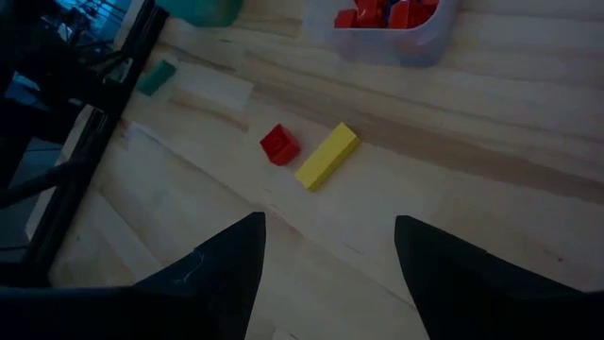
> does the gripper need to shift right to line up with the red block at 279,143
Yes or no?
no
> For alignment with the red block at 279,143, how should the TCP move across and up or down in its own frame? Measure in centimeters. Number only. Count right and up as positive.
(-3.9, -3.2)
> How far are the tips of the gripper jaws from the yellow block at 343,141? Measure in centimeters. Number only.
19.8
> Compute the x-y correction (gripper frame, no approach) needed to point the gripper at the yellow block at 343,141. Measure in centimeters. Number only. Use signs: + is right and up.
(2.6, -2.1)
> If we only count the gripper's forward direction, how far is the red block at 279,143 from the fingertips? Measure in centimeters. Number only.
22.6
